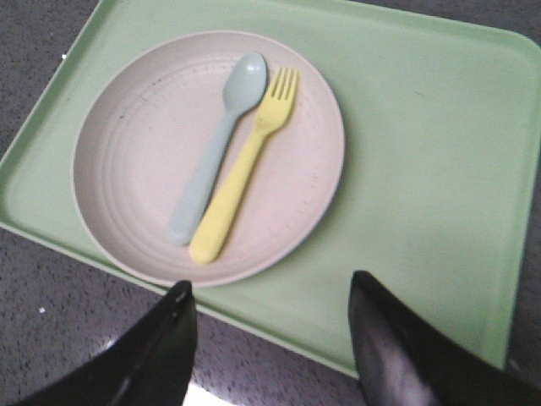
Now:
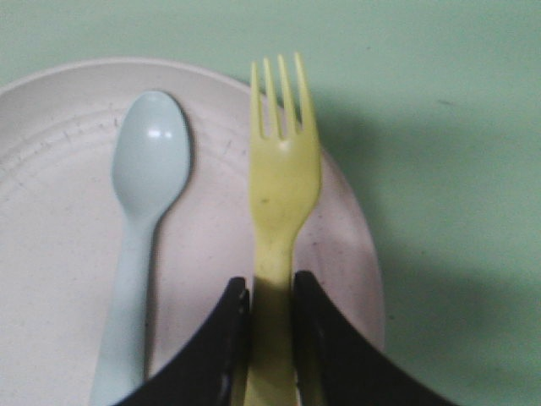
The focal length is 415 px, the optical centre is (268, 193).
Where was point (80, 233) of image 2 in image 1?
[199, 116]
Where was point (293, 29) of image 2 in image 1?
[341, 36]
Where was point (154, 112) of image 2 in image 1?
[252, 63]
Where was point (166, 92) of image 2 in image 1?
[260, 54]
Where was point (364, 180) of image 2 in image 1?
[357, 122]
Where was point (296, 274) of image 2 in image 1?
on the gripper
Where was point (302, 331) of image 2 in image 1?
on the gripper
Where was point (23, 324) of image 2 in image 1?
[161, 151]
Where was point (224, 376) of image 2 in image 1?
on the gripper
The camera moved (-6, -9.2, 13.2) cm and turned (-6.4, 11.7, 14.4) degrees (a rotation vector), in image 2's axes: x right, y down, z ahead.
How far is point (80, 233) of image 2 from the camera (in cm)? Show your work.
Match in image 1: (199, 116)
Lens distortion: small
Without the rotation = (199, 116) rotated by (6.4, -11.7, -14.4) degrees = (80, 94)
Parallax in y = 94 - 233 = -139 px
Pixels from centre = 94 - 193 = -99 px
Depth = (focal length · move down - pixels from centre · move ahead) / parallax = (415 · (-9.2) - (-99) · 13.2) / (-139) = (-3818 - (-1306.8)) / (-139) = -2511.2 / (-139) = 18.1 cm
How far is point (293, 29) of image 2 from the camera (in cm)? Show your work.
Match in image 1: (341, 36)
Lens distortion: small
Without the rotation = (341, 36) rotated by (6.4, -11.7, -14.4) degrees = (209, -22)
Parallax in x = 209 - 293 = -84 px
Pixels from centre = 209 - 268 = -59 px
Depth = (focal length · move right - pixels from centre · move ahead) / parallax = (415 · (-6) - (-59) · 13.2) / (-84) = (-2490 - (-778.8)) / (-84) = -1711.2 / (-84) = 20.4 cm
